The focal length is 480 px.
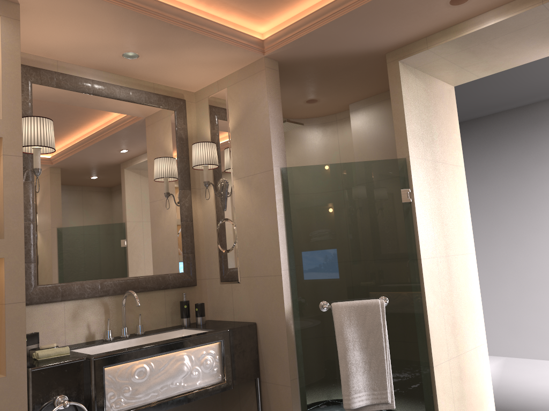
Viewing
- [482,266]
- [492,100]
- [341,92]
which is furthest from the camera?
[482,266]

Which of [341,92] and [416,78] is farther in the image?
[341,92]

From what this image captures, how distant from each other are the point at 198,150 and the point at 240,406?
1673 millimetres

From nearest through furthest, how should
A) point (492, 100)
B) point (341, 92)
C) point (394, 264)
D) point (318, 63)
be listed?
point (318, 63) < point (341, 92) < point (492, 100) < point (394, 264)

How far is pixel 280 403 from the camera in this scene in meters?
2.80

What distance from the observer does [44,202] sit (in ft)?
8.57

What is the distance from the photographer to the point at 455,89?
4353mm

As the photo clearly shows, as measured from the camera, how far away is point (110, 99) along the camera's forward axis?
2.98 meters

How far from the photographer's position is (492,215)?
5.24 metres

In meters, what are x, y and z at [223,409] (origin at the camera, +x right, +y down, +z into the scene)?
(-0.34, 1.36, 3.16)

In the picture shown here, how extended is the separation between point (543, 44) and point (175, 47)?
224 cm

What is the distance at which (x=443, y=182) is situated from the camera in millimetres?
3226

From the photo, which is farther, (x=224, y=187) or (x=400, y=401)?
(x=400, y=401)

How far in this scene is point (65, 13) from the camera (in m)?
2.31

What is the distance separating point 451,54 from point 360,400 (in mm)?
2157

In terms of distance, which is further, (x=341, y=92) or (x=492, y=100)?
(x=492, y=100)

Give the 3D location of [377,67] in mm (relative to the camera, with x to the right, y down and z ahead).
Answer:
(712, -957, 3297)

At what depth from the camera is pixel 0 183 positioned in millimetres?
2074

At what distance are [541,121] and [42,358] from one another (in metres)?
4.97

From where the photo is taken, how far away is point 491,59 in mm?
3108

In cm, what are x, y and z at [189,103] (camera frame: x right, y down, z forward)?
(-62, -74, 344)

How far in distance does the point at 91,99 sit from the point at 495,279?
4.47m

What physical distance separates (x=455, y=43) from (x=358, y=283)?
12.7 ft
